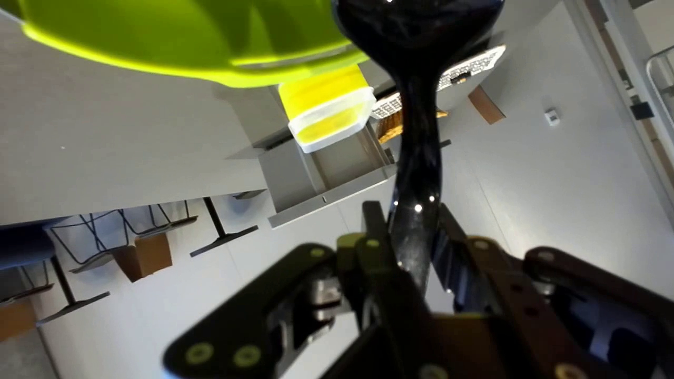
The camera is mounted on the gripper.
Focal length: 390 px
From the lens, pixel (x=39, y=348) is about 128 in away.
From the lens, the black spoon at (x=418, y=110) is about 5 in away.
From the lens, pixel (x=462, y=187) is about 118 in away.
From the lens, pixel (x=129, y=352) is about 128 in away.
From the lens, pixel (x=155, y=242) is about 118 in away.
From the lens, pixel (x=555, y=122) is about 116 in away.
